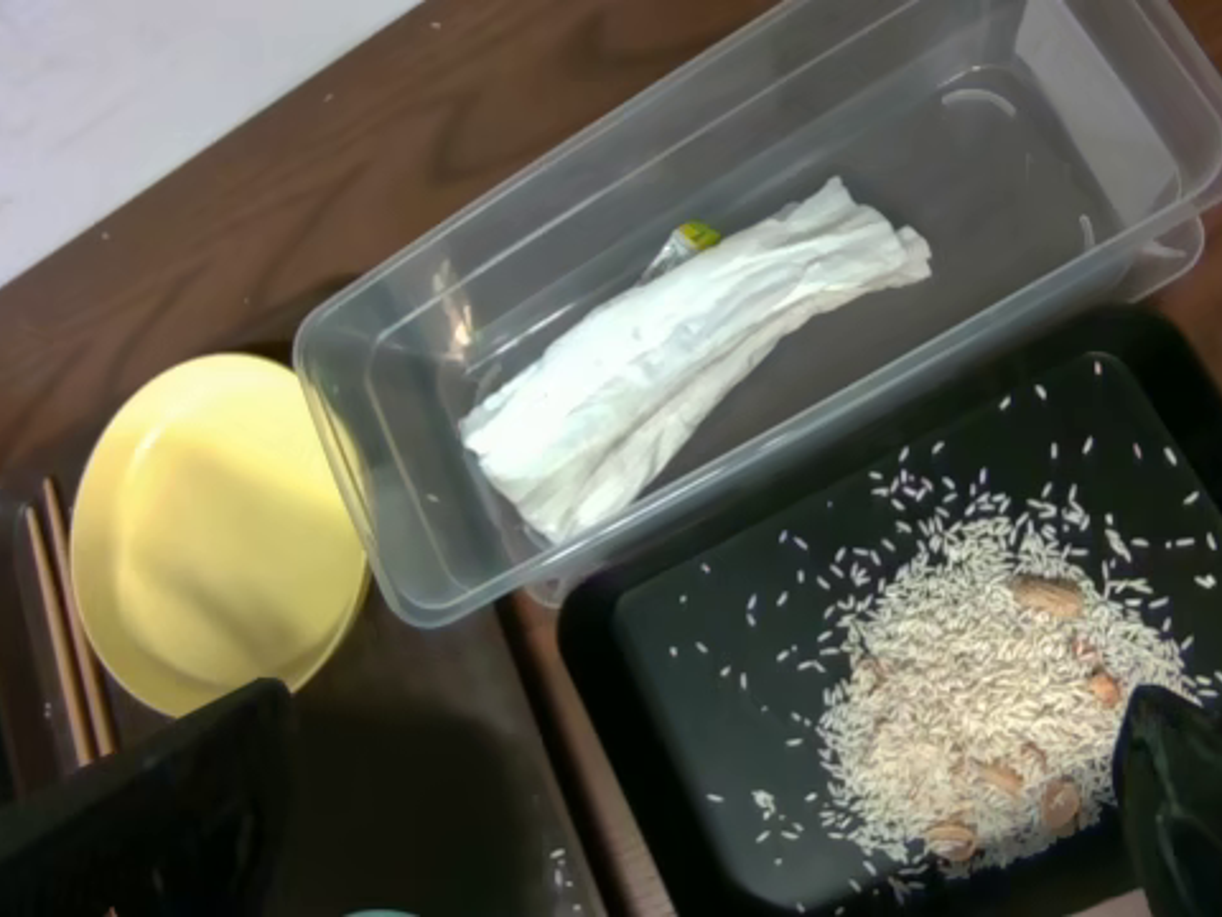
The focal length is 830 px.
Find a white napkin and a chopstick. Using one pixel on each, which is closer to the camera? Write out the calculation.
White napkin: at (594, 416), depth ≈ 34.8 cm
Chopstick: at (52, 492), depth ≈ 46.9 cm
Compare the depths: 34.8 < 46.9
Answer: white napkin
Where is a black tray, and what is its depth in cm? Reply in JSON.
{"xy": [696, 729], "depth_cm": 36.5}
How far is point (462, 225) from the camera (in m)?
0.31
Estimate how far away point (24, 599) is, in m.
0.47
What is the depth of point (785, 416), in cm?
36.1
